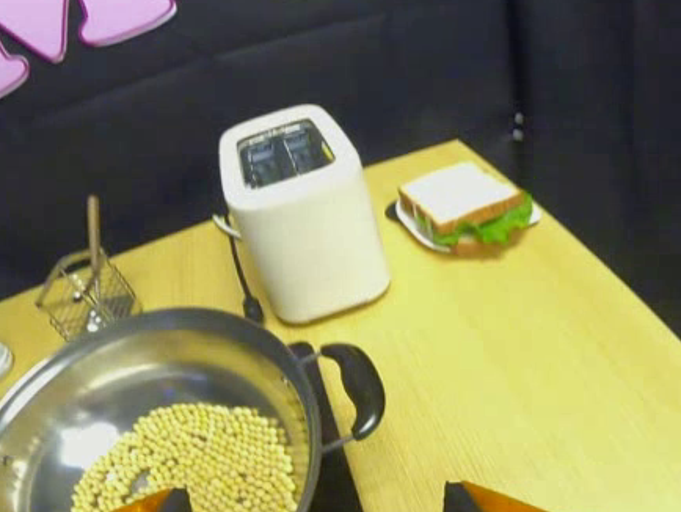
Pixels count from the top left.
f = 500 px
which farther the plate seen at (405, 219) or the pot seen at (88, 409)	the plate
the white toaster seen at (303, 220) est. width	12.0 centimeters
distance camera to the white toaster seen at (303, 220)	42.5 centimeters
